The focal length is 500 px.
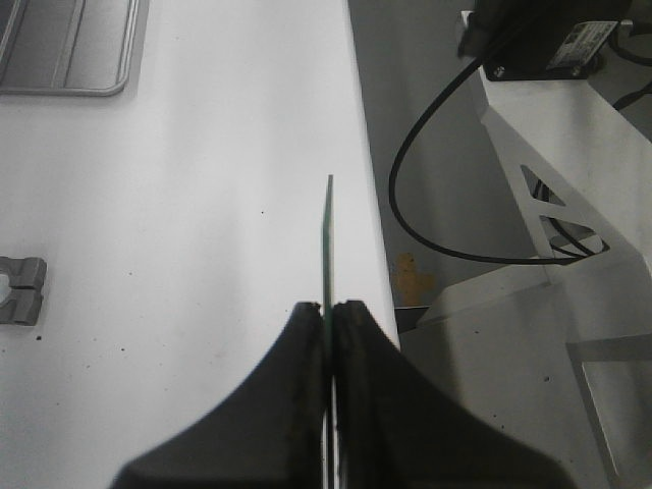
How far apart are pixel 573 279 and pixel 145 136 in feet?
1.526

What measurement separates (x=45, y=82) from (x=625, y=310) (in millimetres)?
536

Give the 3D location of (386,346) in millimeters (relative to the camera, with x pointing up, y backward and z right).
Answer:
(-25, -99, 12)

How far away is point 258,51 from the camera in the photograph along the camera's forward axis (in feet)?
1.393

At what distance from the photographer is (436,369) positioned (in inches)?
30.43

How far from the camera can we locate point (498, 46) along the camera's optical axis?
0.383 metres

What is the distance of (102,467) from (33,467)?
0.035 m

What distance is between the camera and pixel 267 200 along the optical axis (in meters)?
0.356

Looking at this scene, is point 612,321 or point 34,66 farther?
point 612,321

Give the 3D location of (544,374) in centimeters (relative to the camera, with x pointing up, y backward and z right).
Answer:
(-18.1, -59.8, 25.9)

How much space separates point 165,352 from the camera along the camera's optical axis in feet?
0.979

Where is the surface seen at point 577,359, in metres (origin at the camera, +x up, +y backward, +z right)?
(-0.152, -0.558, 0.277)

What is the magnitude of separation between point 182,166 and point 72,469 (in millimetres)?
198

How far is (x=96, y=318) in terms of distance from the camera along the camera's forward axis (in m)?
0.303

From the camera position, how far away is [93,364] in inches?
11.44

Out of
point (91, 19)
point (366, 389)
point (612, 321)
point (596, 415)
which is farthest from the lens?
point (596, 415)

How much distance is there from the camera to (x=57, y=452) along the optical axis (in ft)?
0.879

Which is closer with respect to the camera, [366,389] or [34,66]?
[366,389]

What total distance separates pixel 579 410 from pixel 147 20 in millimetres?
585

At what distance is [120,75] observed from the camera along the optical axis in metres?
0.390

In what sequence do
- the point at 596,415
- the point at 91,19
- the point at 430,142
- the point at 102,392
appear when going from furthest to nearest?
the point at 430,142 > the point at 596,415 > the point at 91,19 > the point at 102,392

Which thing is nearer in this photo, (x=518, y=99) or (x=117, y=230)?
(x=117, y=230)

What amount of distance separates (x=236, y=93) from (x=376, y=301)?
200 mm
